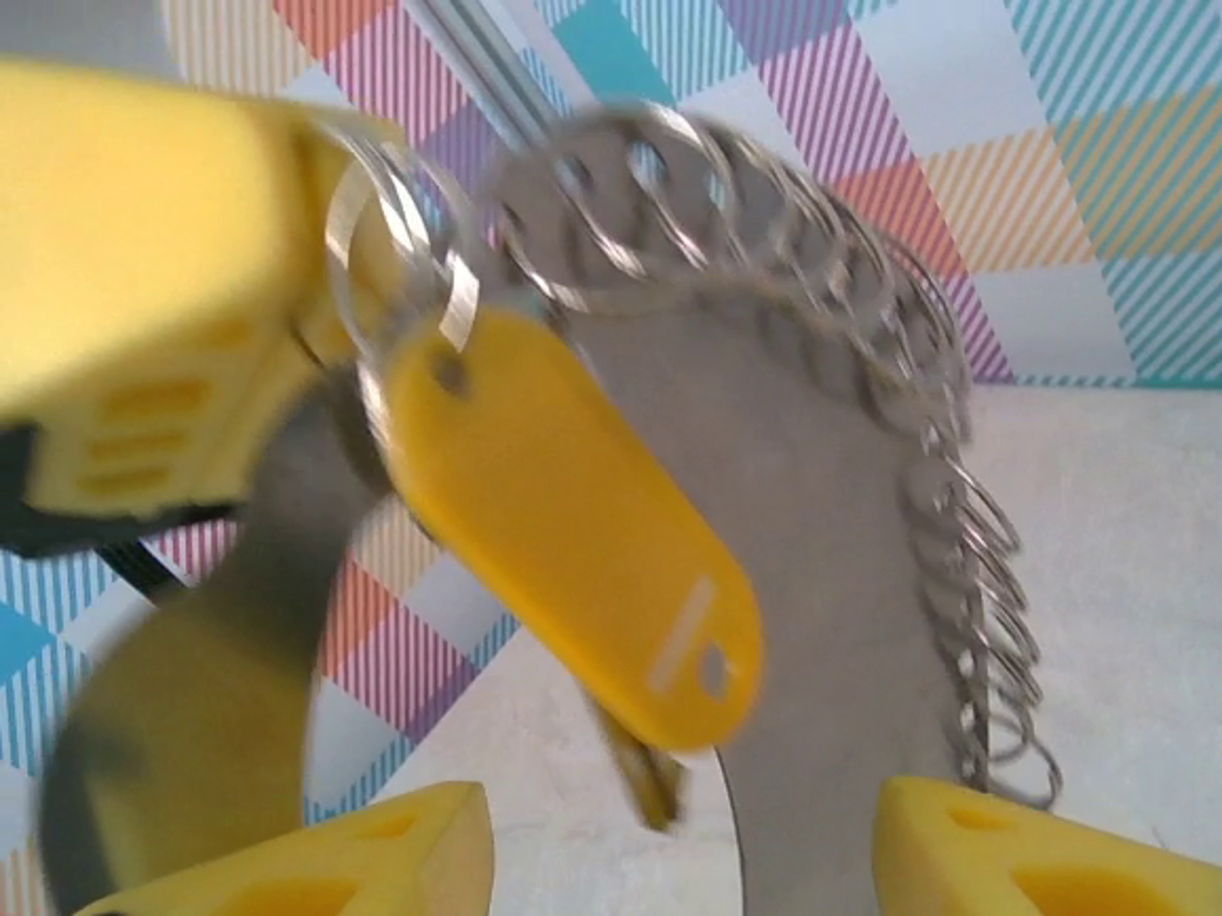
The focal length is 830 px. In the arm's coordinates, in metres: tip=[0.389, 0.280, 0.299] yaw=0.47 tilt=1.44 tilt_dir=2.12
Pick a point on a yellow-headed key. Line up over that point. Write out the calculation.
Yellow-headed key: at (562, 516)
Going straight down, the gripper lands at: (678, 822)
Gap right in the image ≈ 0.012 m (measured in the arm's xy plane; from this camera angle, the point appears left of the landing spot)
Gap up in the image ≈ 0.005 m
Image right, in the arm's axes = (cos(yaw), sin(yaw)) = (cos(0.47), sin(0.47)) = (0.892, 0.453)
Image up, in the arm's axes = (-sin(yaw), cos(yaw)) = (-0.453, 0.892)
Move = gap right × image right + gap up × image up = 0.012 × (0.892, 0.453) + 0.005 × (-0.453, 0.892) = (0.008, 0.010) m
New position = tip + move = (0.389, 0.280) + (0.008, 0.010) = (0.397, 0.290) m
Distance to move = √(0.008² + 0.010²) = 0.013 m
Lined up before moving (within 0.02 m)? 0.013 < 0.02, so yes
